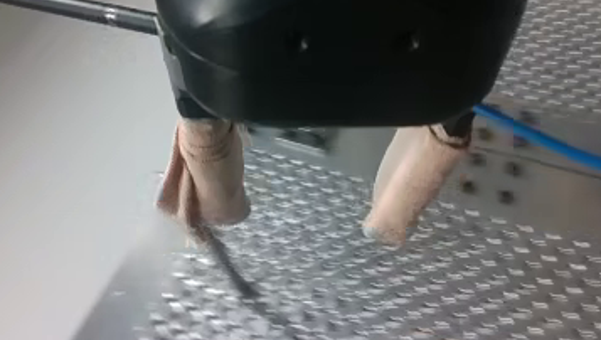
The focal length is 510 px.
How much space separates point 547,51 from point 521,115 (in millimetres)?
92

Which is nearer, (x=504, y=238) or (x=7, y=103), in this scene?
(x=504, y=238)

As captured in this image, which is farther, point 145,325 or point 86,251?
point 86,251

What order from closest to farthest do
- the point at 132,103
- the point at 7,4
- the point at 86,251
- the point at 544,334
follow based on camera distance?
the point at 544,334 → the point at 86,251 → the point at 132,103 → the point at 7,4

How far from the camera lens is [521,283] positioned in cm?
38.4

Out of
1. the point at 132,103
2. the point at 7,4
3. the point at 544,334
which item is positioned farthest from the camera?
the point at 7,4

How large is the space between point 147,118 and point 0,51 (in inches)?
10.50

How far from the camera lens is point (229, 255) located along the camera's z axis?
432 mm

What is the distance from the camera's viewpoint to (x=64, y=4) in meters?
0.725

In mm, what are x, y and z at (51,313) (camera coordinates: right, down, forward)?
(-210, 121, 424)

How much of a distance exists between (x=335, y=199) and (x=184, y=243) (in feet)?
0.454

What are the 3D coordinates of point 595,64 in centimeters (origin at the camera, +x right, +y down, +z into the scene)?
(28.0, -10.0, 50.0)

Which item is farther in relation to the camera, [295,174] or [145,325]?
[295,174]

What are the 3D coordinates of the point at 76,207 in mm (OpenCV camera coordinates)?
(-216, 37, 489)

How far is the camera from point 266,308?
1.311 feet

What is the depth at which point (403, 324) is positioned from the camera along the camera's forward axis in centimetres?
37.9

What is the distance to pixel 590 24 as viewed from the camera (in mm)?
533

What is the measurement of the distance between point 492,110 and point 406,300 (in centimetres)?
20.2

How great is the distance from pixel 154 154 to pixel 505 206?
1.101 feet

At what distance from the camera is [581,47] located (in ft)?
1.690

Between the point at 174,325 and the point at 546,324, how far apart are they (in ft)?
0.904

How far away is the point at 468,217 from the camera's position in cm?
42.2

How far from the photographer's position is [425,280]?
15.59 inches
